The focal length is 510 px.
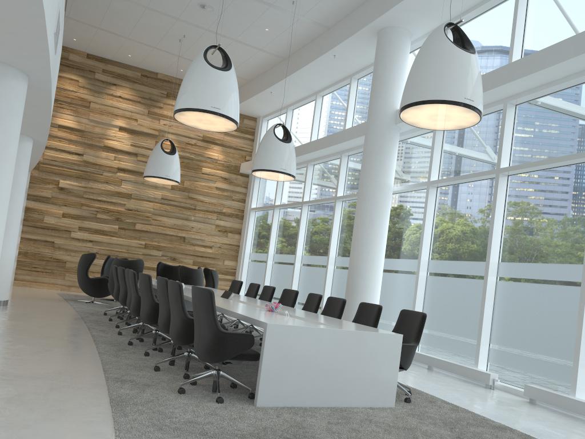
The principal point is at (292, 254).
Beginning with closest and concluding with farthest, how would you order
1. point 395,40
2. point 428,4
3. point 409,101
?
point 409,101, point 428,4, point 395,40

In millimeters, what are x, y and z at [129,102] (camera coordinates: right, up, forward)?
(-4747, 4422, 14745)

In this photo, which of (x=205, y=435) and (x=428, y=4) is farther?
(x=428, y=4)

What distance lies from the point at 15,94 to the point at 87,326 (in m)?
3.63

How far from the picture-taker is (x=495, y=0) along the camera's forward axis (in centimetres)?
825

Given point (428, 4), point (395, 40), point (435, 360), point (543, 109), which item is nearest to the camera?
point (543, 109)

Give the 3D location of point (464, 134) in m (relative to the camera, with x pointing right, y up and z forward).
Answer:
(2.93, 2.05, 8.66)

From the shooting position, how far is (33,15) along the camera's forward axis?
14.2 feet

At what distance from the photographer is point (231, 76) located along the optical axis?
261 inches

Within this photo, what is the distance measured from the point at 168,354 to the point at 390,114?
6090mm

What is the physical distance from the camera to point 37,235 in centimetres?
1379

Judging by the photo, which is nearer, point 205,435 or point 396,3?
point 205,435

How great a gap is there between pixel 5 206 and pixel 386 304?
6.78 meters

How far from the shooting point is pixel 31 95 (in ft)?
21.9

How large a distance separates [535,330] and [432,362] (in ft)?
5.75

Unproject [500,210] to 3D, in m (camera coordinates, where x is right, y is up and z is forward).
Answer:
(3.13, 0.67, 7.61)

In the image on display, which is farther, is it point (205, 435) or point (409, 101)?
point (409, 101)

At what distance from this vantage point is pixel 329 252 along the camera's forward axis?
38.8ft

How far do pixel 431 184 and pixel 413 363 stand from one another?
3142 millimetres

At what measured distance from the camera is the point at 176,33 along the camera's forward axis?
12.3 metres

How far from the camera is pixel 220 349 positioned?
4.42 m

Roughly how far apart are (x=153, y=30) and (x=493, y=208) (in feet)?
30.4

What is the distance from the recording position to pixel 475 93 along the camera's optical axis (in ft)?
16.9
